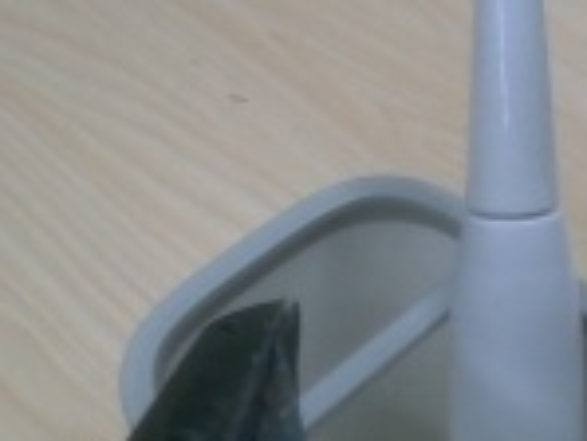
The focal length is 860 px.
**Question:** does the camera sit more than 10 in from the white open box located at <238, 277>
**Answer:** no

**Question:** Find which of the white toothbrush located at <514, 324> and the point at <423, 214> lies farther from the camera.
**Answer:** the point at <423, 214>

**Question:** For this image, is the camera closer to the point at <124, 183> or not, when compared with the point at <427, 407>?
**Answer:** no

**Question:** The point at <151, 183> is how far from the camera, in inches?
**Answer:** roughly 13.6 in

